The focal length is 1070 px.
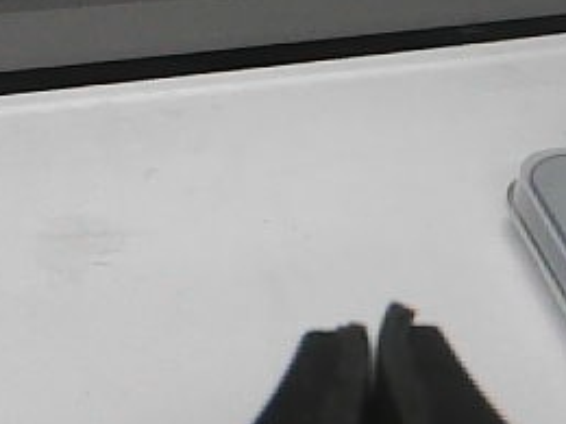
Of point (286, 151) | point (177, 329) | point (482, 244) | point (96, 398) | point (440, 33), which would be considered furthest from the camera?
point (440, 33)

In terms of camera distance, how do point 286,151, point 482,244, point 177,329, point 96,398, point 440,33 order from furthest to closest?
point 440,33 > point 286,151 > point 482,244 > point 177,329 > point 96,398

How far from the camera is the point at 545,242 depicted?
45.1cm

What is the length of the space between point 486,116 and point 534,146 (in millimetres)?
33

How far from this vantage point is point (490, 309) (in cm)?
45.6

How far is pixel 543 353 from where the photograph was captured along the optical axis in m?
0.438

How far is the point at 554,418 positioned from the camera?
41.2cm

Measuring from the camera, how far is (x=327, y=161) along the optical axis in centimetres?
53.3

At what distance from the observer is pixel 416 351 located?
106 millimetres

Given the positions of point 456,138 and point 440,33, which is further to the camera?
point 440,33

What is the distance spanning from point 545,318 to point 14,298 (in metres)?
0.224

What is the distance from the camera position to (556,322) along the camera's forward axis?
45.0 cm

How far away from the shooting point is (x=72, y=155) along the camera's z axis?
537 mm

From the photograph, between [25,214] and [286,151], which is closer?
[25,214]

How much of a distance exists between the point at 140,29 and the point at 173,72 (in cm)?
3.4

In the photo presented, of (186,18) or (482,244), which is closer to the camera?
(482,244)

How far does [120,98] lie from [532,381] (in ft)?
0.881

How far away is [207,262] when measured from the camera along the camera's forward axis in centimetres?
47.9

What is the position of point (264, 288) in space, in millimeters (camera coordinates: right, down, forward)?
(-8, 33, 467)

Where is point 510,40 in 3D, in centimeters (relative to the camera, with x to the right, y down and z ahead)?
(13.6, -10.3, 62.9)

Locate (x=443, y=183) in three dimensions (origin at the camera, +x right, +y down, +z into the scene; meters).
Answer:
(0.078, -0.014, 0.522)

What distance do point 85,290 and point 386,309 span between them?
12.7 cm

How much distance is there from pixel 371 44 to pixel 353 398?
0.533 m
